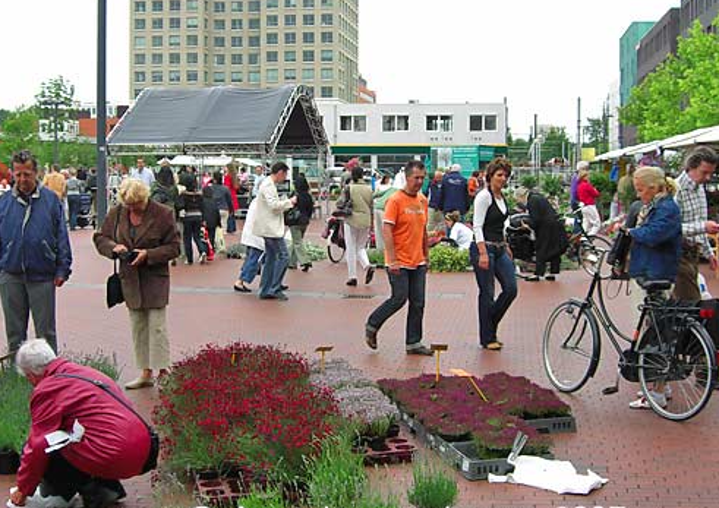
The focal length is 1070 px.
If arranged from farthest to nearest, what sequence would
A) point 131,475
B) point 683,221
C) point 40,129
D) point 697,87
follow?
point 40,129 > point 697,87 > point 683,221 > point 131,475

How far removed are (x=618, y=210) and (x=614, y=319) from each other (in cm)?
2018

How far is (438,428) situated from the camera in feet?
23.2

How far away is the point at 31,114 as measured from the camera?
71133mm

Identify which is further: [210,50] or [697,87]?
[697,87]

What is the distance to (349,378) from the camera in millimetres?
8659

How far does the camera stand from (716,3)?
204 feet

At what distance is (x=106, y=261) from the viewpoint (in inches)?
880

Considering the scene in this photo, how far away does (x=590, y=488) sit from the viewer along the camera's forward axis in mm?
6047

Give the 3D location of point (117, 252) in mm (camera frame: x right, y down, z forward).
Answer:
(-1973, -12, 8697)

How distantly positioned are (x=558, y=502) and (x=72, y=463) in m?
2.64

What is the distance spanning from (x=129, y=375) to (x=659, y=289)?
4769 mm

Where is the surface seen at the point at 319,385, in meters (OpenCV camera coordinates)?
(-0.30, 0.99, 8.02)

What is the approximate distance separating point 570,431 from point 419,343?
3424 mm

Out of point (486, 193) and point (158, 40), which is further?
point (158, 40)

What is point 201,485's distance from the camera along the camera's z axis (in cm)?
601

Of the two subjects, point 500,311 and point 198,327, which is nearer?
point 500,311

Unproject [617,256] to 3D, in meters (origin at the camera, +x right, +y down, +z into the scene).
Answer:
(1.94, 0.02, 8.09)

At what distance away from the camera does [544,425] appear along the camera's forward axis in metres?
7.49

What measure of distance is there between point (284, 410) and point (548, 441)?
181 centimetres

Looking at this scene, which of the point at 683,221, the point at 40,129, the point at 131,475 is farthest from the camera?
the point at 40,129

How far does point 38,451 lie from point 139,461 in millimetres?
548

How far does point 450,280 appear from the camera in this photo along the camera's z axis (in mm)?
18768
